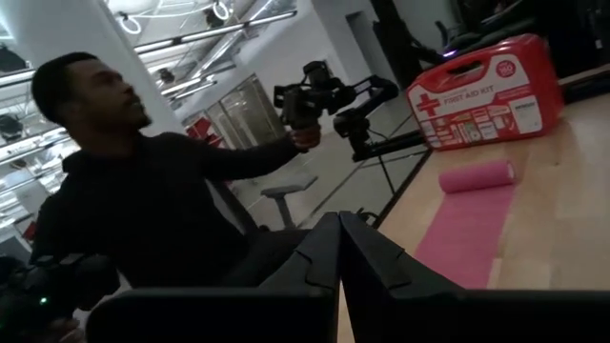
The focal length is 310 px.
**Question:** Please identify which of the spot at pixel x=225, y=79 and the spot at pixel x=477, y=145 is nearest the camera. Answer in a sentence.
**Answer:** Between the spot at pixel x=225, y=79 and the spot at pixel x=477, y=145, the lens is nearest to the spot at pixel x=477, y=145.

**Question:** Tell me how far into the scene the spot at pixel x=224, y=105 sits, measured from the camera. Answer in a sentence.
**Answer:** Judging by eye, the spot at pixel x=224, y=105 is 4576 millimeters from the camera.

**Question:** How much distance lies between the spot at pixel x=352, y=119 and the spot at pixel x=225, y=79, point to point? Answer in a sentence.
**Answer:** The Euclidean distance from the spot at pixel x=352, y=119 to the spot at pixel x=225, y=79 measures 4150 millimeters.

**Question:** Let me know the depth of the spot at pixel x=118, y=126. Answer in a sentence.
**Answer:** The camera depth at the spot at pixel x=118, y=126 is 753 millimeters.

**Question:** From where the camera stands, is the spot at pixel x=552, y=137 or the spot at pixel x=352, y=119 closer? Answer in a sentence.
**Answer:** For the spot at pixel x=552, y=137 versus the spot at pixel x=352, y=119, closer to the camera is the spot at pixel x=552, y=137.

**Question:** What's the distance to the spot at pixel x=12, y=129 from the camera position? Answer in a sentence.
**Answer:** Seen from the camera, the spot at pixel x=12, y=129 lies at a depth of 3651 millimeters.

